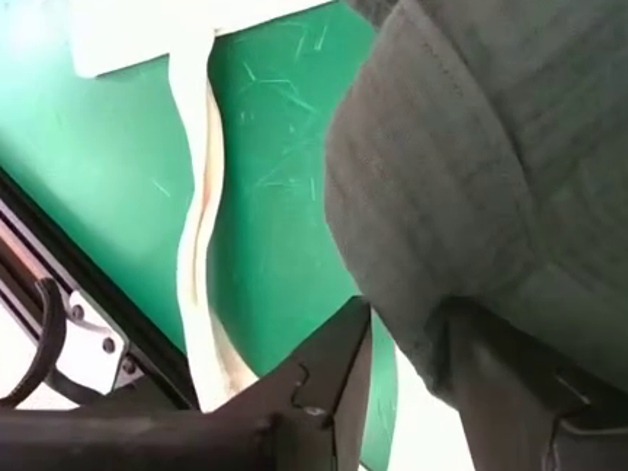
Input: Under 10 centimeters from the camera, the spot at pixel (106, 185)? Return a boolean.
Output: False
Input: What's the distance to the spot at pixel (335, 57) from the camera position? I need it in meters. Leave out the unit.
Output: 0.188
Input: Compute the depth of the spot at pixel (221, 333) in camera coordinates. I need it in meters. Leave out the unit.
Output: 0.244
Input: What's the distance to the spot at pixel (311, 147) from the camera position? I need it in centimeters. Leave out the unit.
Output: 20.1
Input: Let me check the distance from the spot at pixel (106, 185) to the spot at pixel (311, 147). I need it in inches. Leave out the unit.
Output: 5.6
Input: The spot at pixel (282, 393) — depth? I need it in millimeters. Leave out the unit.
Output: 62
